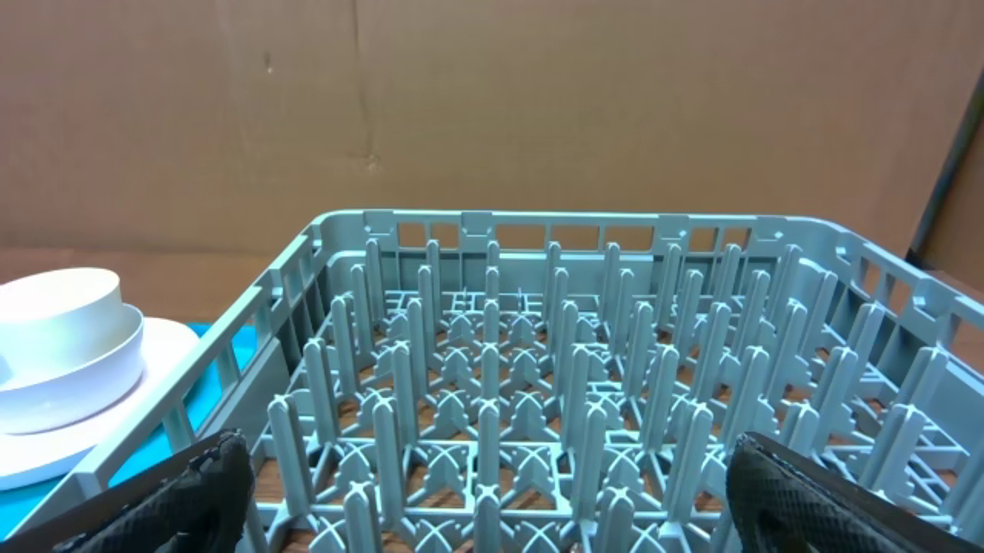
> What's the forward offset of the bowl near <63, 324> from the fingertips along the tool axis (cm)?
20.8
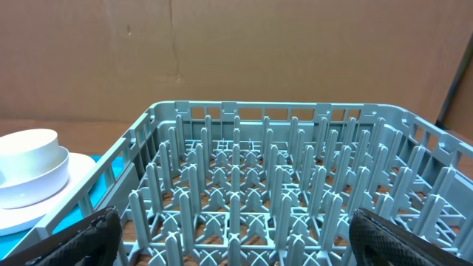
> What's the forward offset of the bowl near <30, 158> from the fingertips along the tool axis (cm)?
20.8
